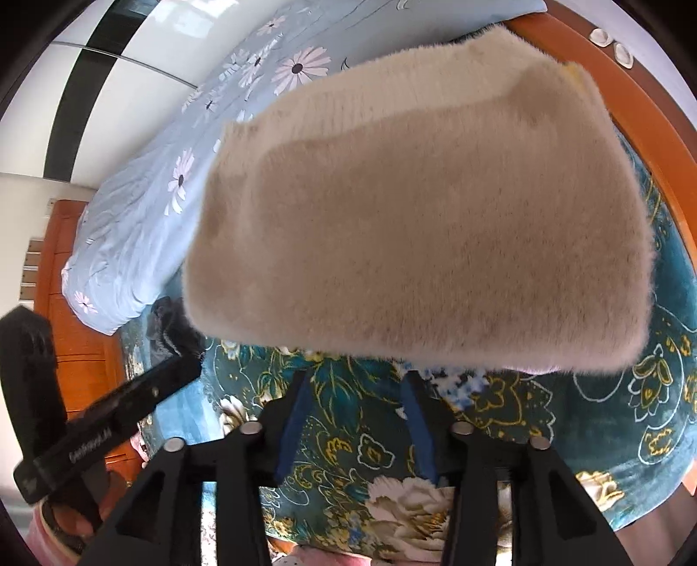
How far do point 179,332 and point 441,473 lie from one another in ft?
2.02

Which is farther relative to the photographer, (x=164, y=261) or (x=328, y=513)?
(x=164, y=261)

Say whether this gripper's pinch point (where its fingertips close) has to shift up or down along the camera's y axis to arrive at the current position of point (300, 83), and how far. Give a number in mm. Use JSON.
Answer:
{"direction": "up", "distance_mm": 396}

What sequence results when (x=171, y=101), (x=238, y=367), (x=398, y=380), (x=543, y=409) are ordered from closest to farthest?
(x=543, y=409)
(x=398, y=380)
(x=238, y=367)
(x=171, y=101)

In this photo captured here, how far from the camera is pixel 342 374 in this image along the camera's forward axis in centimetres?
34.6

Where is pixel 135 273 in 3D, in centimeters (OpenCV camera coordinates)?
(-73.0, -8.8, 70.2)

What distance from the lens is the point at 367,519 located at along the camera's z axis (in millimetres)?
305

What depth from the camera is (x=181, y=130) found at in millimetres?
676

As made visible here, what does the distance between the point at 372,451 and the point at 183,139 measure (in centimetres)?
97.2

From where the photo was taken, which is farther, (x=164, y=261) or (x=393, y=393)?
(x=164, y=261)

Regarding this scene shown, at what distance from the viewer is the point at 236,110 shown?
0.45 m

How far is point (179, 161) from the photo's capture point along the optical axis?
0.61 meters

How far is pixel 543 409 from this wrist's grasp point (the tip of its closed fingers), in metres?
0.24

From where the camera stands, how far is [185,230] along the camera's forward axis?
0.56 meters

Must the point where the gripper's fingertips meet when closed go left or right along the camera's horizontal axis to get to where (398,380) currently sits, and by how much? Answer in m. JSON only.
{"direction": "right", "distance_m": 0.058}

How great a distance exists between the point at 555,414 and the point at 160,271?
2.954ft

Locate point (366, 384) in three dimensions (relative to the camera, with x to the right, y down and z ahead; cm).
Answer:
(2.2, 10.8, 32.7)

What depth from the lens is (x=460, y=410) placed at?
26.6 cm

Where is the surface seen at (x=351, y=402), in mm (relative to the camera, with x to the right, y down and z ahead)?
(3, 135, 335)

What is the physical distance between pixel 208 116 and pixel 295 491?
92.7 cm

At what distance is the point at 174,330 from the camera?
0.51 m

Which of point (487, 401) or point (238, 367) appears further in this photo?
point (238, 367)

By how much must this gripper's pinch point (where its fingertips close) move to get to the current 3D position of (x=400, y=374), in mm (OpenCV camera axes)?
(60, 53, 178)

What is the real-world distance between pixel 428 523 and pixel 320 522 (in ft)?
0.68

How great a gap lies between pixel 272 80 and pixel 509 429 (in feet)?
2.24

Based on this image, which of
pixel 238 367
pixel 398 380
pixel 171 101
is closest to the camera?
pixel 398 380

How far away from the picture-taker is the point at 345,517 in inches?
12.82
